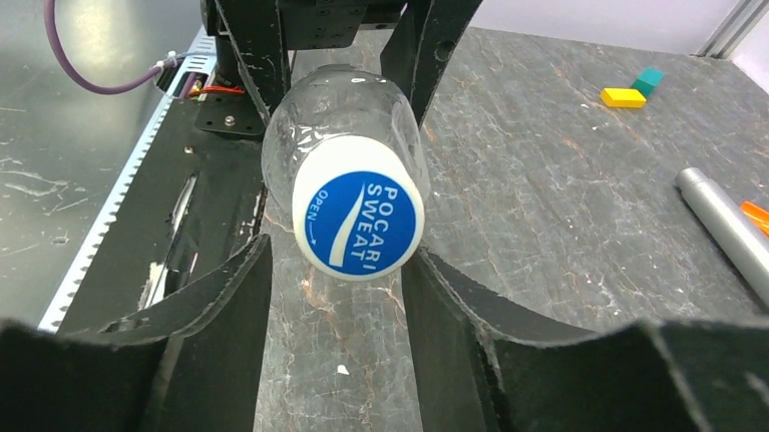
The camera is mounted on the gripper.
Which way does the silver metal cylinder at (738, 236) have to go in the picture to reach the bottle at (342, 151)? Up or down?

up

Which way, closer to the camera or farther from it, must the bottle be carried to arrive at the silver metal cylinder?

farther

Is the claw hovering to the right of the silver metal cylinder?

nope

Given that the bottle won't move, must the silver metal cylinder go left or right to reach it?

left

